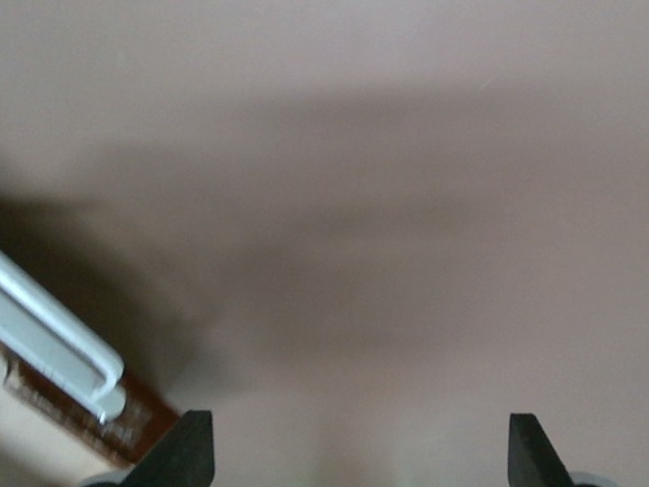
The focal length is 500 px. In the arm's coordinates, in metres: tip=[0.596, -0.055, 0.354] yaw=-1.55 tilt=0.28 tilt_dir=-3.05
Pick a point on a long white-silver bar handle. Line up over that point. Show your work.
Long white-silver bar handle: pixel (18, 311)
Going straight down, the gripper lands at: (370, 130)
Error right in the picture ~ -0.253 m
Error up in the picture ~ -0.083 m
Picture right, in the arm's axes = (cos(yaw), sin(yaw)) = (cos(-1.55), sin(-1.55)) = (0.021, -1.000)
Picture up, in the arm's axes = (-sin(yaw), cos(yaw)) = (1.000, 0.021)
Move = error right * picture right + error up * picture up = -0.253 * (0.021, -1.000) + (-0.083) * (1.000, 0.021) = (-0.088, 0.251) m
Target = tip + move = (0.596, -0.055) + (-0.088, 0.251) = (0.508, 0.196) m
Length of the move = sqrt((-0.088)**2 + 0.251**2) = 0.266 m
Lined up to begin with (within 0.02 m)? 0.266 >= 0.02, so no
